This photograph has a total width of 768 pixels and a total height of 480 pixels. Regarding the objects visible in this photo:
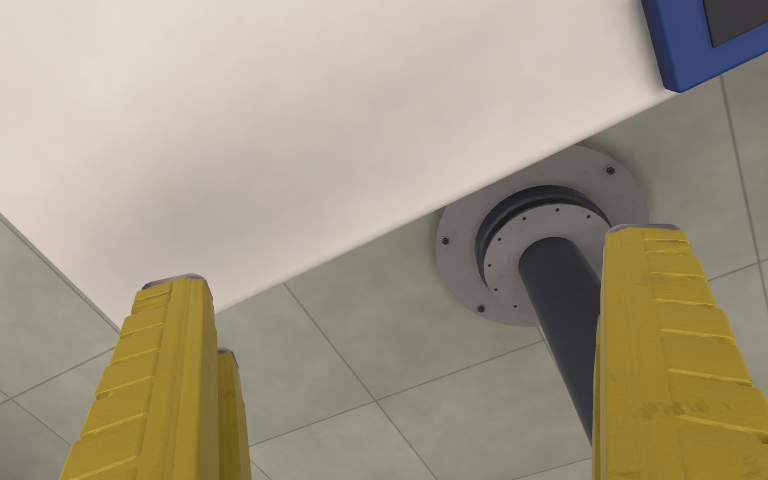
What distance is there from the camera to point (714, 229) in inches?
44.69

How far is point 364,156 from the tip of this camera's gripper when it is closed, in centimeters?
16.4

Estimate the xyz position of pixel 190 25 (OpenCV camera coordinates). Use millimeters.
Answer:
(-114, -127, 256)

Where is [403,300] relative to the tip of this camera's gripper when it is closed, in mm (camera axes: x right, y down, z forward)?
(51, 158, 1148)

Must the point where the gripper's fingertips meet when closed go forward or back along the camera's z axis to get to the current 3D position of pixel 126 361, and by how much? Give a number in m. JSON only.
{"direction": "back", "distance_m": 0.045}

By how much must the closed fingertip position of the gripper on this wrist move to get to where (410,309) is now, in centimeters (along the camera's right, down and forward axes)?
(7.3, 18.7, 116.2)

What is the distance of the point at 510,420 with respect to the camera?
1.507 meters

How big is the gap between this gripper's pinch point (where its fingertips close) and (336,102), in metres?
0.171

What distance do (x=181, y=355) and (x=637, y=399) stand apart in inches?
3.71

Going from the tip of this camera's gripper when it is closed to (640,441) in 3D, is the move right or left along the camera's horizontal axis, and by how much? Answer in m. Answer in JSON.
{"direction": "right", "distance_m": 0.032}

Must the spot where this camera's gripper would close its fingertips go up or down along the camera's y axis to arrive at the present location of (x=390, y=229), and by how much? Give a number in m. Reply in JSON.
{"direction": "up", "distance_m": 0.030}

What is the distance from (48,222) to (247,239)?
0.150 m

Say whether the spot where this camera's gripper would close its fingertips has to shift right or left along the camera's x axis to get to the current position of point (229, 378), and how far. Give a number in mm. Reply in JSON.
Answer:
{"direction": "left", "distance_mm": 56}

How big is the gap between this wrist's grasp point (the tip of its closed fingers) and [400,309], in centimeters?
118.0

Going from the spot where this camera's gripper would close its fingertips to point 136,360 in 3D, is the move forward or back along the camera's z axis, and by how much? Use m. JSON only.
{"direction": "back", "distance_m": 0.045}

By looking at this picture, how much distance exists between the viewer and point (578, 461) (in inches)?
62.56

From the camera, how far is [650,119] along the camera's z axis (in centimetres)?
101.4

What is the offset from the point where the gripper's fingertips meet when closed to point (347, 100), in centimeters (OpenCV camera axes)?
(-3.0, -10.9, 12.6)

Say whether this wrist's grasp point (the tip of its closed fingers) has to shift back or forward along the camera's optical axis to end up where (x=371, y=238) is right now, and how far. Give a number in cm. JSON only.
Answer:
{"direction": "forward", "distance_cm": 17.3}

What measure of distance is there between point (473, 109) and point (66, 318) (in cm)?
159.2
